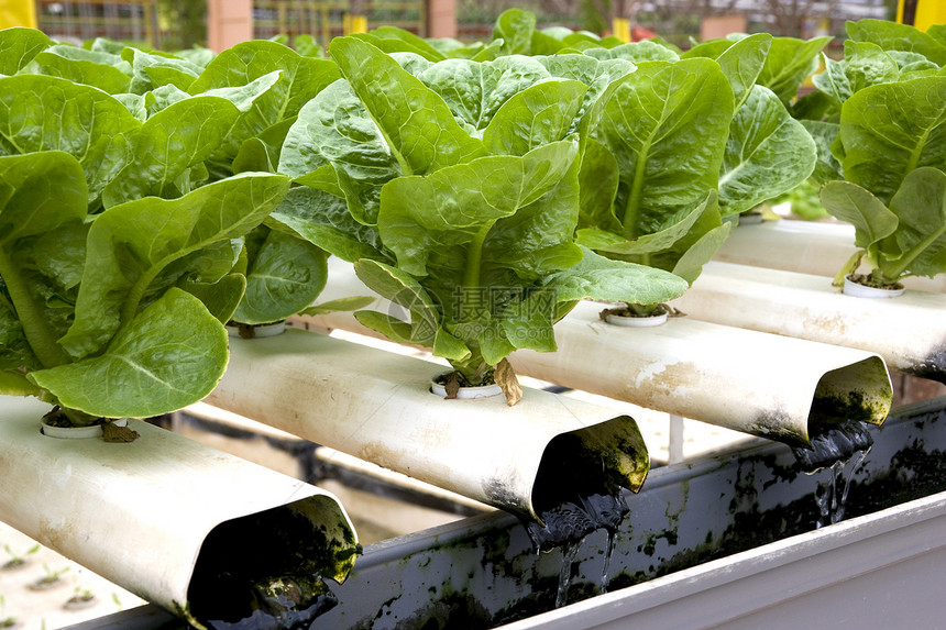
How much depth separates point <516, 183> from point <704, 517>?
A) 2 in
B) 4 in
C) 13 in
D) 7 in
D)
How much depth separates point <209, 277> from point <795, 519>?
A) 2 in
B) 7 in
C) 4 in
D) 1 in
B)
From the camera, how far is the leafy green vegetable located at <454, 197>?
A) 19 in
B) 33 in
B)
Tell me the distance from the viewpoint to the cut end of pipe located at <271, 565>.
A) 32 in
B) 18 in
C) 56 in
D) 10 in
A)
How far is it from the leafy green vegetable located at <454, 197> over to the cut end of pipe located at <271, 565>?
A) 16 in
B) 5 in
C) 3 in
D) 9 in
D)
